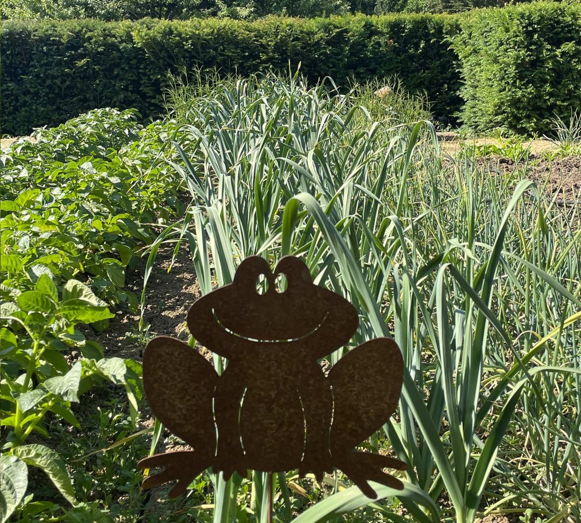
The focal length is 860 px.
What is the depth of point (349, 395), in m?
0.996
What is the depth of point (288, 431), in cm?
99.8
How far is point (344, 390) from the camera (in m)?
0.998
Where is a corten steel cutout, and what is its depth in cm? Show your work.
Pixel: (273, 384)
Edges: (145, 384), (401, 384)
Span in the image = 401 - 145 = 256 px
Physical span ≈ 29.5 cm
Depth = focal length × physical span / span in the image = 860 × 29.5 / 256 = 99.1 cm
